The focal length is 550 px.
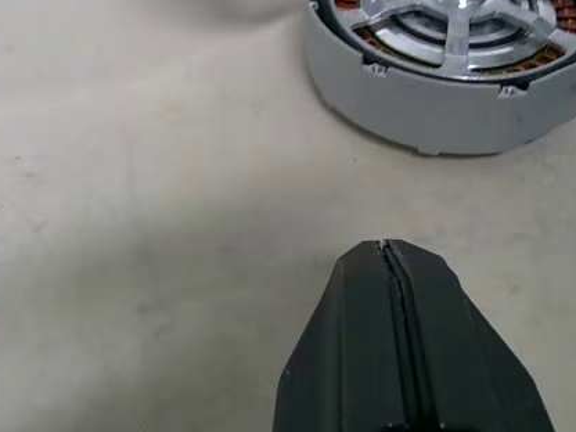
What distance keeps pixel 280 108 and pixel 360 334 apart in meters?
0.108

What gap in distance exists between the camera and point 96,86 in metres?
0.174

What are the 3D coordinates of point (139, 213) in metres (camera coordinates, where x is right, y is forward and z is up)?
(-0.037, 0.142, 0.001)

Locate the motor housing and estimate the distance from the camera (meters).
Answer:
[459,35], 0.141 meters

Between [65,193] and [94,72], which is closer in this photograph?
[65,193]

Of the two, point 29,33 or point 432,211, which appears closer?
point 432,211

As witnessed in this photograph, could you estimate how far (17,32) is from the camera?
194 millimetres

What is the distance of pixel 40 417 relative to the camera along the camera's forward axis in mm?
113

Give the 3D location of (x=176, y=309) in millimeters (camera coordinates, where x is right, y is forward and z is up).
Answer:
(-25, 125, -21)

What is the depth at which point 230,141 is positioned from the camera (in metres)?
0.156

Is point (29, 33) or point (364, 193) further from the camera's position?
point (29, 33)

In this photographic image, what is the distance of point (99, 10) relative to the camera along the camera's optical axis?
0.200m

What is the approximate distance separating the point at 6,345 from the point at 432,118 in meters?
0.111

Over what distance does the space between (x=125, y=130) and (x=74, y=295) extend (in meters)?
0.053

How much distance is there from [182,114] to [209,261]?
53 millimetres

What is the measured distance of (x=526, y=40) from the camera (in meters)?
0.140

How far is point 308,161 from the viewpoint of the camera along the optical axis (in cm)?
15.0

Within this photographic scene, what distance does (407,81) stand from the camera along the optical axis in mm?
129
